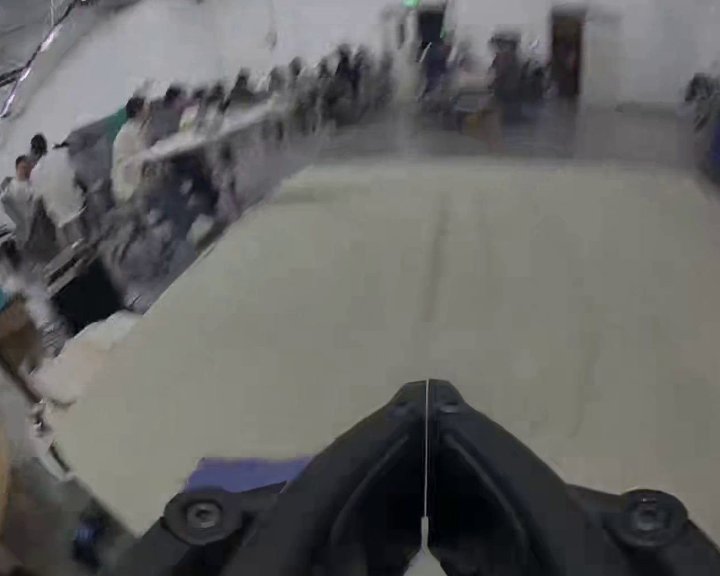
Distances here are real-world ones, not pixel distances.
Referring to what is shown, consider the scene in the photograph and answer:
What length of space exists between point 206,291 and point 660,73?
868.7cm

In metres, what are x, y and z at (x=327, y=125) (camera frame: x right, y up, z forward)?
(-0.594, 2.556, 4.690)

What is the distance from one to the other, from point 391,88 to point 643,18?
19.382 ft

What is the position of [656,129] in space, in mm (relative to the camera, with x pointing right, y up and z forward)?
(5490, 2855, 3690)

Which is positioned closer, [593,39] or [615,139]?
[615,139]

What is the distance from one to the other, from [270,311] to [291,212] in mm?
528

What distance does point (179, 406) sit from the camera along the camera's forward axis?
54.8cm

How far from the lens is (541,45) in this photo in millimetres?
4498

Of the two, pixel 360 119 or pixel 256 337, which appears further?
pixel 360 119

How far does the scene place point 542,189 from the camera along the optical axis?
1.006 m

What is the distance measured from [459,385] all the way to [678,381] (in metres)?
0.405

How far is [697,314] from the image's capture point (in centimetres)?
43.1

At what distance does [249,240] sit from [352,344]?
601mm

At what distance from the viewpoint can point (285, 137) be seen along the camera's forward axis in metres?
4.880

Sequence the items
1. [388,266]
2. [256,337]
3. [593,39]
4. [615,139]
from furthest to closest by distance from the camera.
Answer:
1. [593,39]
2. [615,139]
3. [388,266]
4. [256,337]

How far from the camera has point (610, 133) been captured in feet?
11.567

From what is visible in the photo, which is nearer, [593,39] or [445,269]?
[445,269]

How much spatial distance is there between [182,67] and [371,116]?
22.359ft

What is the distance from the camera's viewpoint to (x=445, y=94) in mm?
3250

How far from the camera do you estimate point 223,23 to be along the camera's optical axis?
5925 mm

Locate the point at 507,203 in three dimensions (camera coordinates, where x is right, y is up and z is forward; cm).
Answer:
(48.0, 27.3, 95.0)

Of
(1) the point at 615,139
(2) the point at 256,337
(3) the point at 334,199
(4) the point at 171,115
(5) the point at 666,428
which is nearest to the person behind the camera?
(5) the point at 666,428

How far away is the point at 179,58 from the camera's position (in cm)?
676.4
